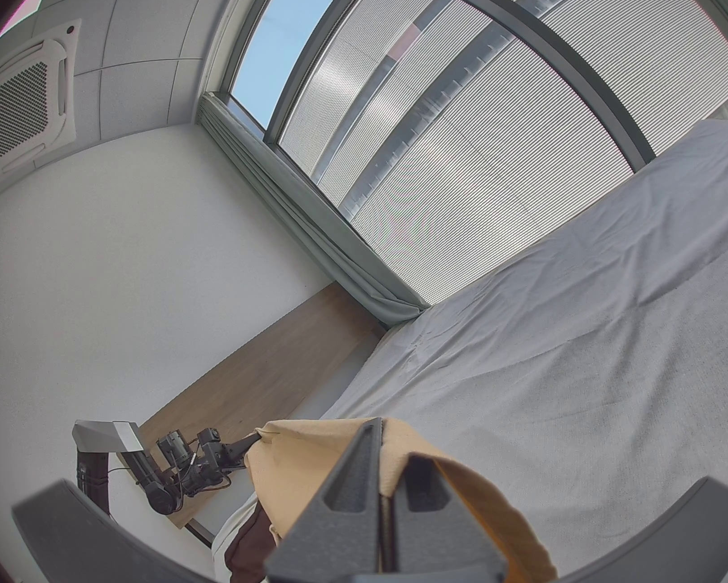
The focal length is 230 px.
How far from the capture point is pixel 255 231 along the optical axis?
4.753ft

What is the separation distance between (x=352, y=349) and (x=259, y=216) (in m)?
1.106

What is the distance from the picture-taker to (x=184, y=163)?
4.484 feet

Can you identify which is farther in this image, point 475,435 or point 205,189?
point 205,189

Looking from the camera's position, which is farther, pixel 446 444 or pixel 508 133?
pixel 508 133

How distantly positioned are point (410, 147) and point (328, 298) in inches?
37.39

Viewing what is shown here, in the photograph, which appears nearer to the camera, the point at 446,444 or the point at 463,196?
the point at 446,444

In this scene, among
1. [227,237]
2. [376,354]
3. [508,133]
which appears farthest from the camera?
[227,237]

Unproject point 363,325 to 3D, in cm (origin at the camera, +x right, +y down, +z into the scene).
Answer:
(-0.3, 21.2, 143.6)

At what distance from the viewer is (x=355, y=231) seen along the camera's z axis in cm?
138.7

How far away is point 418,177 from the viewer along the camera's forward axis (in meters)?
1.073

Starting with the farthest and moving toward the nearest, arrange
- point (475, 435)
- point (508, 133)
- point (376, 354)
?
1. point (376, 354)
2. point (508, 133)
3. point (475, 435)

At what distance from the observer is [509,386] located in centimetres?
34.2

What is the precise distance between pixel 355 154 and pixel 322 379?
4.000 ft

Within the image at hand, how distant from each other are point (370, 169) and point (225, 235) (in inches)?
37.30

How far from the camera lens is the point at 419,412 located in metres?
0.487

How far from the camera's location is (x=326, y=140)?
126.2cm

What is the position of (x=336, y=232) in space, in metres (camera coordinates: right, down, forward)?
(-0.159, -0.340, 1.327)

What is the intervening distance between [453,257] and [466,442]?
38.59 inches

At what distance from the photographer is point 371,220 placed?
1317mm

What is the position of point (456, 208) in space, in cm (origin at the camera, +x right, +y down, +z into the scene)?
(44.3, -40.2, 103.9)

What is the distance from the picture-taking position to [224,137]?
4.845 feet

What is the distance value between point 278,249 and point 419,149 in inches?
40.71
